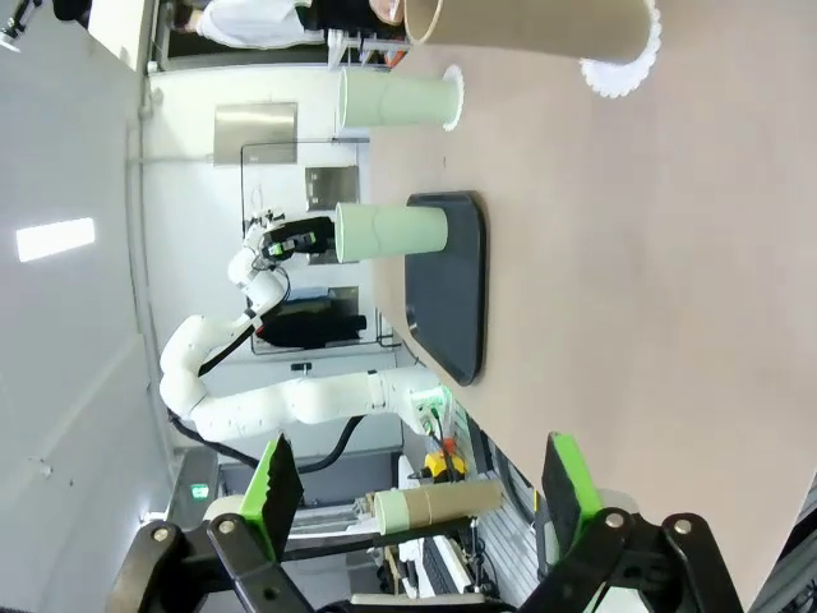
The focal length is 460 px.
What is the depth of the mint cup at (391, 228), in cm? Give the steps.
True span: about 7.2 cm
Edges: (391, 206), (391, 256)
Span in the image = 256 - 206 = 50 px
Depth = focal length * true span / span in the image = 460 * 7.2 / 50 = 66.2 cm
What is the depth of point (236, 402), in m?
1.062
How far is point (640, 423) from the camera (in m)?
0.314
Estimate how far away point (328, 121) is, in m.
4.125
